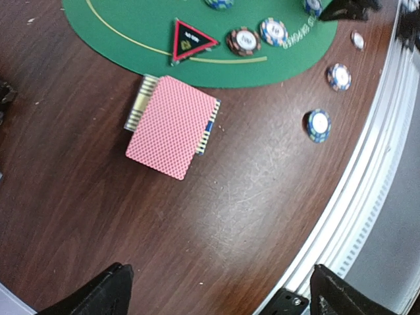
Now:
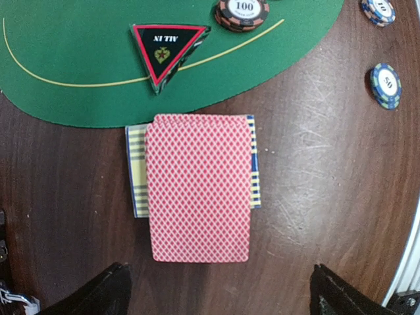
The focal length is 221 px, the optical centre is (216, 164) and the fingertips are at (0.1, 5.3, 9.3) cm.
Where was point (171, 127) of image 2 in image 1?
[171, 85]
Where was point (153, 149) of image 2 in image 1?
[158, 90]
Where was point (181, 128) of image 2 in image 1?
[176, 88]
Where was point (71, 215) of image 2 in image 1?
[74, 114]
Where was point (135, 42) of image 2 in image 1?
[173, 30]
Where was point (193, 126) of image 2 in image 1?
[185, 89]
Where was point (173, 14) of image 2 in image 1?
[203, 25]
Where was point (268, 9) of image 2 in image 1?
[259, 48]
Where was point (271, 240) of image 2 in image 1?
[200, 186]
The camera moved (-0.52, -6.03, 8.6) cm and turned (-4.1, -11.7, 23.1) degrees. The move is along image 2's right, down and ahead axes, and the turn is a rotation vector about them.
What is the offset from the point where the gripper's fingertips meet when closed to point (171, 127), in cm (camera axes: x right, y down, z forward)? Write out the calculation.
Match in image 1: (171, 85)
Lens distortion: too large to triangulate
Estimated depth ~ 13.0 cm
Right of the camera = (x - centre x) * depth / focal length = (171 - 216) * 13.0 / 221 = -2.6 cm
Down from the camera = (y - centre y) * depth / focal length = (127 - 164) * 13.0 / 221 = -2.2 cm
From the fingertips = (right, down, depth) - fingertips = (-2.6, -2.2, 13.0) - (0.1, 5.3, 9.3) = (-2.7, -7.5, 3.7) cm
Between the fingers? no
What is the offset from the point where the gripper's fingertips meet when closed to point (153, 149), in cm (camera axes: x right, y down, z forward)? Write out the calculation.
Match in image 1: (158, 90)
Lens distortion: too large to triangulate
Estimated depth ~ 13.0 cm
Right of the camera = (x - centre x) * depth / focal length = (153 - 216) * 13.0 / 221 = -3.7 cm
Down from the camera = (y - centre y) * depth / focal length = (149 - 164) * 13.0 / 221 = -0.9 cm
From the fingertips = (right, down, depth) - fingertips = (-3.7, -0.9, 13.0) - (0.1, 5.3, 9.3) = (-3.8, -6.2, 3.7) cm
Between the fingers? no
